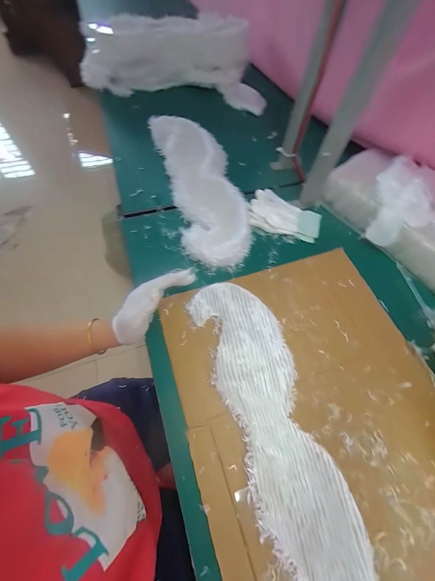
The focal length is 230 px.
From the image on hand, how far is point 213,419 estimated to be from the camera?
34.6 cm

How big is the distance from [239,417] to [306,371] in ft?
0.448

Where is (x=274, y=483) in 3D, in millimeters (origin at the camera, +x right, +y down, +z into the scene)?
(76, 255, 308)

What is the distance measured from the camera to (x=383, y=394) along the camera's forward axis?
374mm

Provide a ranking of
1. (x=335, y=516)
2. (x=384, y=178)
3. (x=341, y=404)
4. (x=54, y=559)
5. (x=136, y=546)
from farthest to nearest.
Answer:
(x=384, y=178)
(x=341, y=404)
(x=335, y=516)
(x=136, y=546)
(x=54, y=559)

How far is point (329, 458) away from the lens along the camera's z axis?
1.067 feet

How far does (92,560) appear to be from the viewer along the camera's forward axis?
181 mm

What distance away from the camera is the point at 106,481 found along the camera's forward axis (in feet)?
0.842

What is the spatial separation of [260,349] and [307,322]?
10.6cm

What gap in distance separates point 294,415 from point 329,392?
7.2 centimetres

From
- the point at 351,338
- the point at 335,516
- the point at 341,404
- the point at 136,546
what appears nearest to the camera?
the point at 136,546

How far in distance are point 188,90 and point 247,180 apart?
43.5 cm

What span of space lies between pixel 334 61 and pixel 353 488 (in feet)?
2.299

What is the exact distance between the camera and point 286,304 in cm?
43.3

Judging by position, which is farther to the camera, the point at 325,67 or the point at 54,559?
the point at 325,67

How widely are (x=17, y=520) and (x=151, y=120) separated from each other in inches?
27.77

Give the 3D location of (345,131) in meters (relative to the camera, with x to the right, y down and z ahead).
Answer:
(0.228, -0.283, 0.412)

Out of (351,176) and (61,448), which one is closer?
(61,448)

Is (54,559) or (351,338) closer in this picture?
(54,559)

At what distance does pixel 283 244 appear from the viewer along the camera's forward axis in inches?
19.54

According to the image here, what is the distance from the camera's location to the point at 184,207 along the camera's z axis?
476 millimetres

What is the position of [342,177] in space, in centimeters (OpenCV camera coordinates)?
(27.5, -24.8, 51.1)

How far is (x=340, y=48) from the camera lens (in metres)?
0.411
